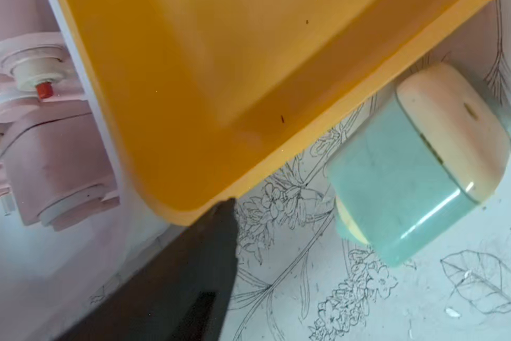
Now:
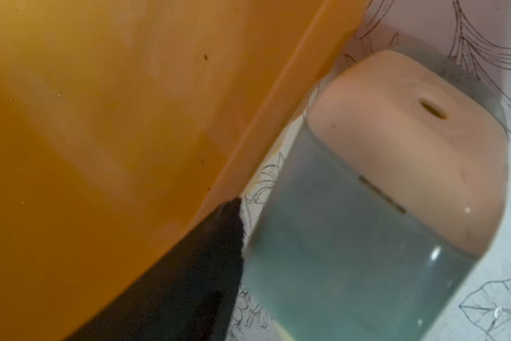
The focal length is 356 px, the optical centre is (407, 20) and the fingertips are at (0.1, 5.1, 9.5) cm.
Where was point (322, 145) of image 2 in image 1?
[403, 109]
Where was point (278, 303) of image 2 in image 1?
[349, 191]
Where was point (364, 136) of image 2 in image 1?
[429, 112]
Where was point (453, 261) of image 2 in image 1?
[462, 201]
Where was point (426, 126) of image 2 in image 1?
[465, 120]
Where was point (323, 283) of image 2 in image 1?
[381, 188]
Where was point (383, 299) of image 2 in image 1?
[414, 208]
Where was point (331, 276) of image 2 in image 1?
[386, 185]
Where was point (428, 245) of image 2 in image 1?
[451, 187]
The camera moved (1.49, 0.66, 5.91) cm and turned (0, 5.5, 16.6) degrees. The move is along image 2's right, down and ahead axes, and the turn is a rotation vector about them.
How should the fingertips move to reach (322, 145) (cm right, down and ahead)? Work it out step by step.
In image 1: (403, 109)
Lens distortion: small
Corrected for the turn = (403, 109) rotated by (0, -5.5, -16.6) degrees = (395, 112)
Shift in x = 395 - 322 = 73 px
Pixels from centre = 395 - 407 = -12 px
Depth = (focal length · move right - pixels from centre · move ahead) / shift = (356 · 1.49 - (-12) · 5.91) / 73 = (530.44 - (-70.92)) / 73 = 601.36 / 73 = 8.2 cm
Right of the camera ≈ -2.0 cm
Down from the camera ≈ 2.7 cm
From the fingertips = (right, down, depth) - fingertips = (-2.0, 2.7, 8.2) - (0.1, 5.1, 9.5) = (-2.1, -2.4, -1.3) cm
Between the fingers? no
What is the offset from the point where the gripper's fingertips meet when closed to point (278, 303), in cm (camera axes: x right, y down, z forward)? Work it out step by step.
In image 1: (349, 191)
Lens distortion: small
Corrected for the turn = (349, 191) rotated by (0, -5.5, -16.6) degrees = (366, 208)
Shift in y = 208 - 303 = -95 px
Pixels from centre = 208 - 20 = 188 px
Depth = (focal length · move down - pixels from centre · move ahead) / shift = (356 · 0.66 - 188 · 5.91) / (-95) = (234.96 - 1111.08) / (-95) = -876.12 / (-95) = 9.2 cm
Right of the camera ≈ -3.4 cm
Down from the camera ≈ 6.8 cm
From the fingertips = (right, down, depth) - fingertips = (-3.4, 6.8, 9.2) - (0.1, 5.1, 9.5) = (-3.5, 1.7, -0.3) cm
Between the fingers? maybe
